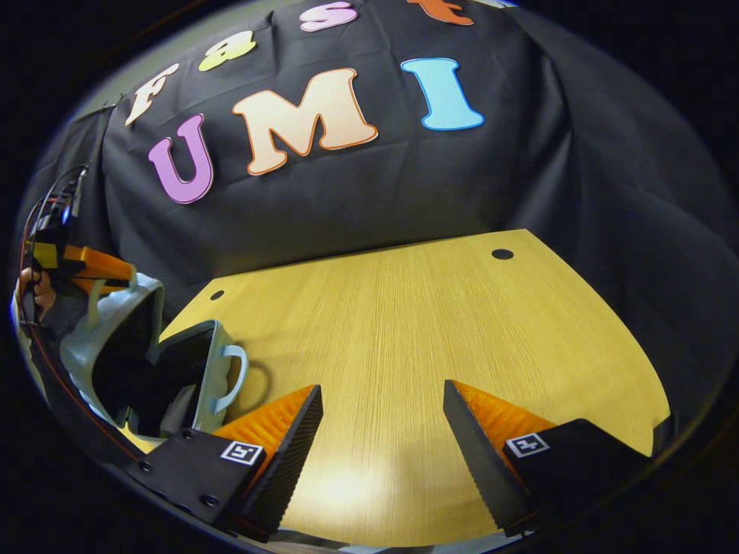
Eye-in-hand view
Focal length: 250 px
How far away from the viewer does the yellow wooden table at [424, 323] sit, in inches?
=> Estimated at 16.8 inches.
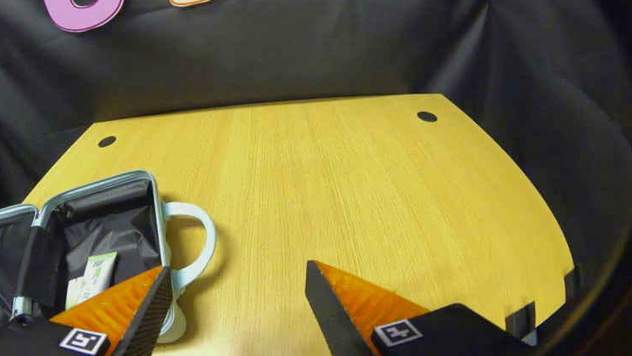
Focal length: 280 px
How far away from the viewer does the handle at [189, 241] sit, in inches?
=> Estimated at 14.6 inches.
